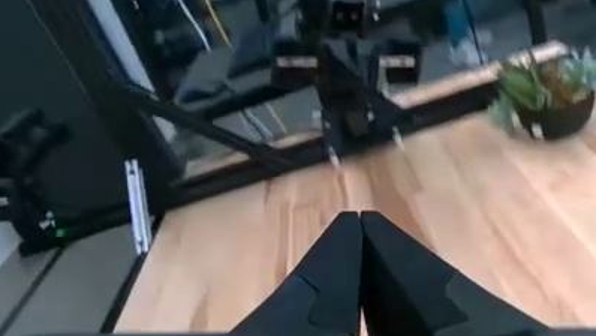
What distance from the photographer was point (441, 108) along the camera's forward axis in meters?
0.796

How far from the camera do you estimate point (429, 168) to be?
67.9 centimetres

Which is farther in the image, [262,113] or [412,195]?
[262,113]

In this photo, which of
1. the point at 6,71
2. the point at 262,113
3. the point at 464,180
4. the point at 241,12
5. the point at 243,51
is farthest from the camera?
the point at 241,12

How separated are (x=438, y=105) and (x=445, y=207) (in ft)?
0.874

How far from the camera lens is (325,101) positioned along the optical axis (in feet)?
2.562

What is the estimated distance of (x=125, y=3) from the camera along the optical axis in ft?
11.653

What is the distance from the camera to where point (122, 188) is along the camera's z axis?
93.2 centimetres

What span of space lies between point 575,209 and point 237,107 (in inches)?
31.09

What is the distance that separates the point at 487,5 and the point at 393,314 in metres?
3.637

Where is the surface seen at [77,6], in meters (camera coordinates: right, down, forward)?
(-0.321, -0.235, 0.709)

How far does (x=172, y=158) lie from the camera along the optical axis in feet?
2.738

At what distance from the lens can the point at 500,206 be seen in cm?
55.5

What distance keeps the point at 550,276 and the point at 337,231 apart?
42.7 cm

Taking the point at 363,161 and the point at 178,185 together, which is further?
the point at 178,185

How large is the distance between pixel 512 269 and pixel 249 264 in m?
0.317

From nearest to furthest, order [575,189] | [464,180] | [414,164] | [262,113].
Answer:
[575,189] → [464,180] → [414,164] → [262,113]

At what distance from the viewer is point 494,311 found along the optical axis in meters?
0.062

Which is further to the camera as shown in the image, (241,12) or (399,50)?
(241,12)

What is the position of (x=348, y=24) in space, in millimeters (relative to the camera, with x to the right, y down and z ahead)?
(64, -180, 603)

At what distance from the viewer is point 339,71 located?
1.899 feet

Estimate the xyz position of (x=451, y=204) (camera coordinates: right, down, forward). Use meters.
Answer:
(0.188, 0.044, 0.589)

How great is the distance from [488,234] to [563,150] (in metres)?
0.179
